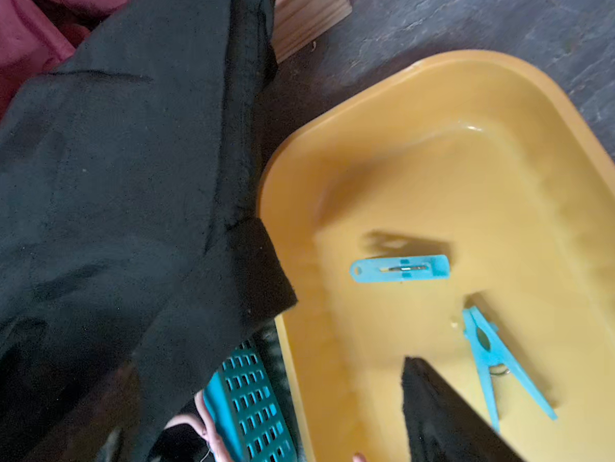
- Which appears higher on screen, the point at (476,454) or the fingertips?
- The fingertips
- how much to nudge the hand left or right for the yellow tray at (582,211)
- Right 5.8 inches
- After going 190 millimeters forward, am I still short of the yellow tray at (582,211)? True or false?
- False
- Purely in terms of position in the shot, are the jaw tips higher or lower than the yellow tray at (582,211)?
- Lower
